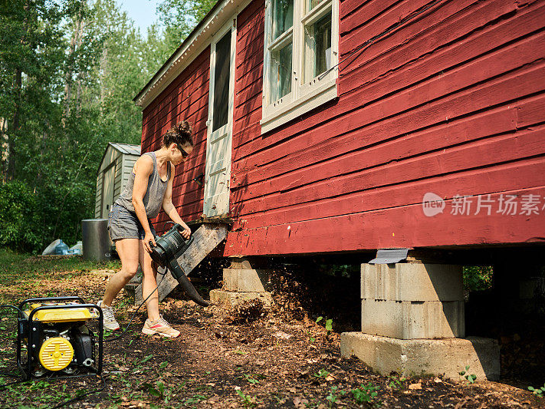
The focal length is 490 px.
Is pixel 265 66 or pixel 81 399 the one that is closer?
pixel 81 399

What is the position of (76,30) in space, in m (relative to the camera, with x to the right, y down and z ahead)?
(-14.86, -13.19, 37.52)

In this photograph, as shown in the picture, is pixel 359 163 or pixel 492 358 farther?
pixel 359 163

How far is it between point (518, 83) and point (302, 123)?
8.84 feet

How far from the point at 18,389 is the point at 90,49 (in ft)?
93.7

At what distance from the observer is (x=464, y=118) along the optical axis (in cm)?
345

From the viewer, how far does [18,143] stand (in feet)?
85.1

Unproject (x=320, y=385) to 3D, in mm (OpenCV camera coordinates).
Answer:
(341, 1294, 3494)

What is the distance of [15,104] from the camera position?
82.6 feet

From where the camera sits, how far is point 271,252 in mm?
5917

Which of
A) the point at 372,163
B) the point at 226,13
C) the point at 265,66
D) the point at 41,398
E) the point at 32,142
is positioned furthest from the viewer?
the point at 32,142

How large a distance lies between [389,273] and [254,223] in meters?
2.91

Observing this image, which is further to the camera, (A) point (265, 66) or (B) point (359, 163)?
(A) point (265, 66)

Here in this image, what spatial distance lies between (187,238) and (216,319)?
55.0 inches

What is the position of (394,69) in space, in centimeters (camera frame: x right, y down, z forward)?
(105, -116, 417)

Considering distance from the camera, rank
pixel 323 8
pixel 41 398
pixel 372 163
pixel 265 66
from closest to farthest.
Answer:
pixel 41 398 < pixel 372 163 < pixel 323 8 < pixel 265 66

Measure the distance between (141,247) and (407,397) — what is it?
114 inches

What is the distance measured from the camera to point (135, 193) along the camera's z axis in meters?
4.72

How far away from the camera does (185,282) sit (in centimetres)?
498

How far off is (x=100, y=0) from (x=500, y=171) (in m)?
45.9

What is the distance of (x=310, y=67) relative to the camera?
553 centimetres

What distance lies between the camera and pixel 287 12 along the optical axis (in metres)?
6.17

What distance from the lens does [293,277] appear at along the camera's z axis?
6.61 metres
